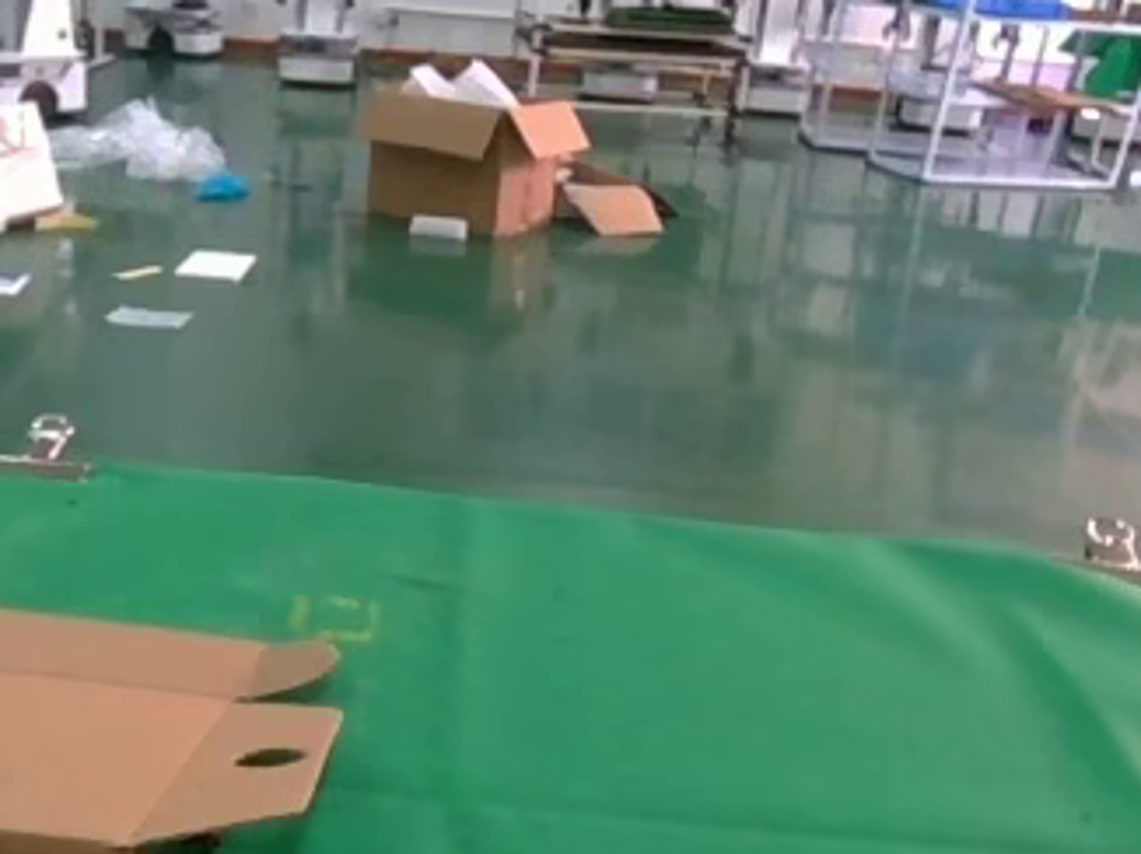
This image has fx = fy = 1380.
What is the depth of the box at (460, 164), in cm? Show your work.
True size ≈ 55.8 cm
Endpoints: (372, 157), (554, 172)
Size in the image = √((554 - 372)² + (172 - 157)²) = 183 px
Depth = focal length · true size / size in the image = 1380 · 55.8 / 183 = 420.8 cm
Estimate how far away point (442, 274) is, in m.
3.823
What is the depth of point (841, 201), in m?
4.690
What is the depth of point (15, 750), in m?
0.473
